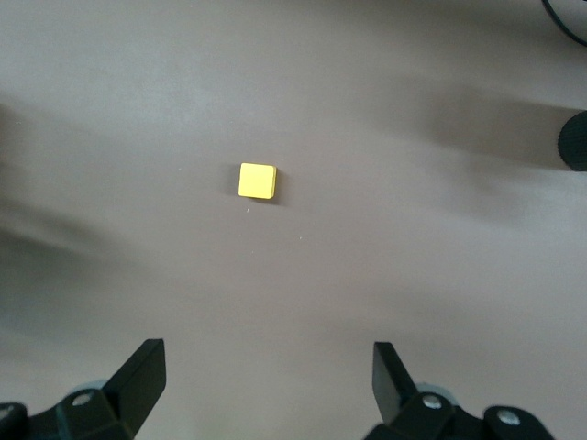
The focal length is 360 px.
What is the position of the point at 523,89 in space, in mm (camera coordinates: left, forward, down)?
(-358, 553, -208)

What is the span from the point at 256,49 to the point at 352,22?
15.6cm

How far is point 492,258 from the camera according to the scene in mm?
588

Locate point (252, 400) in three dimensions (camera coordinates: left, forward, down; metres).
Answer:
(0.077, 0.633, 0.321)

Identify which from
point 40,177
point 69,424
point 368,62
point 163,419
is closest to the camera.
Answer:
point 69,424

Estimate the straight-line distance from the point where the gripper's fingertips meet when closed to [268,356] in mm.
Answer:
492

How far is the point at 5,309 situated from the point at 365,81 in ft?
2.412

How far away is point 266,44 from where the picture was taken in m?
0.556

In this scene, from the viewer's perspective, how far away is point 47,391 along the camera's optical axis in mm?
644

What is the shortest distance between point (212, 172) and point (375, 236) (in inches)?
11.38

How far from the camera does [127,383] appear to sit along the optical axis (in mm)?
116

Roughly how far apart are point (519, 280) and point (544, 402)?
22.8 centimetres

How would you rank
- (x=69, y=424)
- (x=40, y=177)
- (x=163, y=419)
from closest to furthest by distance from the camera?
(x=69, y=424) → (x=40, y=177) → (x=163, y=419)

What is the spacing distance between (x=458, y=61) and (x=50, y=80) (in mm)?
653

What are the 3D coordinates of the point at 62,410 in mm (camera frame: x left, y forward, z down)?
(67, 101, 54)

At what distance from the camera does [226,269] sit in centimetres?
60.4

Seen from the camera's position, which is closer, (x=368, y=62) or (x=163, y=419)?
(x=368, y=62)

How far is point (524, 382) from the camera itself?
2.012 ft

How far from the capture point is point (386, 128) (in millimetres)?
567

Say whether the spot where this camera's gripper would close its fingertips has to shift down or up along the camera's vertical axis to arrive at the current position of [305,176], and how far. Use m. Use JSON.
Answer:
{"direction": "up", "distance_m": 0.133}

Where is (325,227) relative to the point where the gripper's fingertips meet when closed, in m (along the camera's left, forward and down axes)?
(-0.059, 0.426, -0.049)

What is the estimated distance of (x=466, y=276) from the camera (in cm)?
59.3

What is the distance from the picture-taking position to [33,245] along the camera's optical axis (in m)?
0.609

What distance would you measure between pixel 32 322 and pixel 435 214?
726 mm

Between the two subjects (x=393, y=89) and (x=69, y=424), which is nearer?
(x=69, y=424)

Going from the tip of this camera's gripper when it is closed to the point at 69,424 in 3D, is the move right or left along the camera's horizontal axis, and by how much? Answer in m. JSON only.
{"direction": "left", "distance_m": 0.053}
